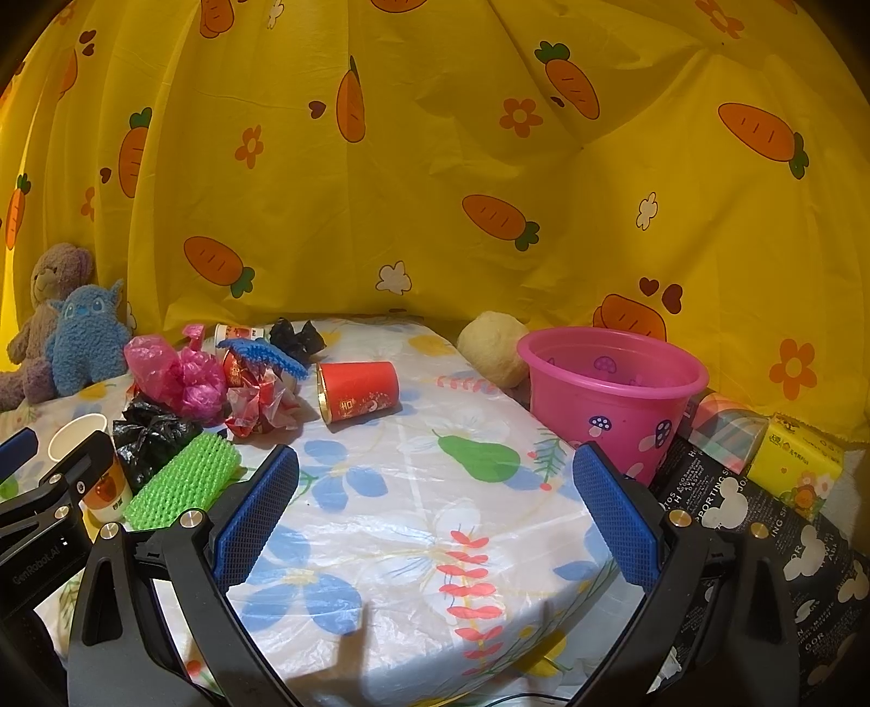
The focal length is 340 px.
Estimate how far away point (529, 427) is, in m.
0.35
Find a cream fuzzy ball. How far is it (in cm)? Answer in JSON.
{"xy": [492, 348], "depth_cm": 56.3}
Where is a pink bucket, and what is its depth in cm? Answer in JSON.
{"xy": [608, 392], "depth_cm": 26.6}
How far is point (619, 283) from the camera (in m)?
0.53
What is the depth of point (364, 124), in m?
0.44
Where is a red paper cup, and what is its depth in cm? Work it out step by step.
Location: (356, 391)
Endpoints: (356, 362), (361, 417)
Size in the image = √((361 - 356)² + (417 - 362)²) = 55 px
Actual size ≈ 5.9 cm
Depth = focal length · actual size / size in the image = 340 · 5.9 / 55 = 36.5 cm
